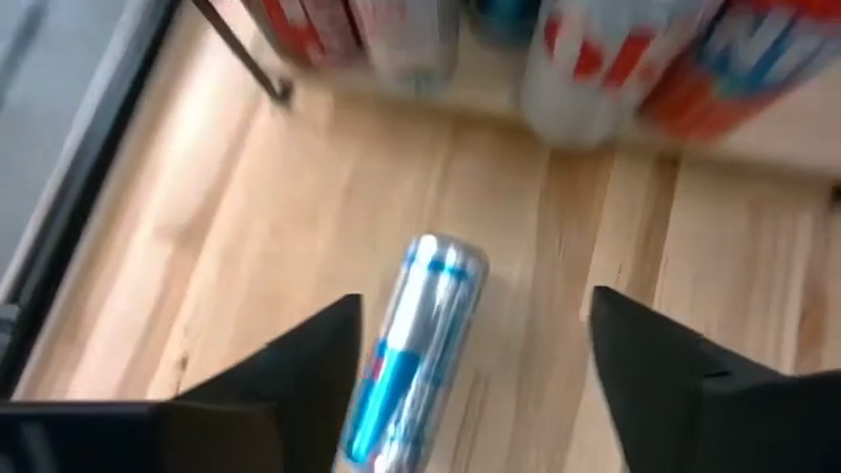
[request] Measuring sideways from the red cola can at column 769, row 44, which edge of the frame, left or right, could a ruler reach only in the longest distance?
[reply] left
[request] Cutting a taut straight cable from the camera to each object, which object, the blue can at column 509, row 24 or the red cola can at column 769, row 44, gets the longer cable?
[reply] the blue can
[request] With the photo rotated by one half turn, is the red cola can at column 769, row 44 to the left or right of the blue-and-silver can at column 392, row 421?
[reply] left
